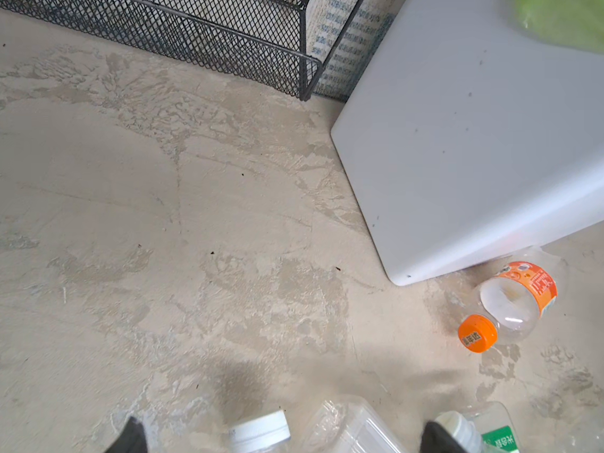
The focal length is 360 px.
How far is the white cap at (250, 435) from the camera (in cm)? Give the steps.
Real size ≈ 3.7 cm
Edges: (230, 442), (287, 424)
Size in pixels = √((287 − 230)² + (442 − 424)²) = 60 px
Distance from the camera = focal length × real size ÷ size in pixels = 360 × 3.7 ÷ 60 = 22.2 cm
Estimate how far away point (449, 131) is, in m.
0.283
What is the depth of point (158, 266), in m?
0.300
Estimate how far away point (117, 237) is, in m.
0.298
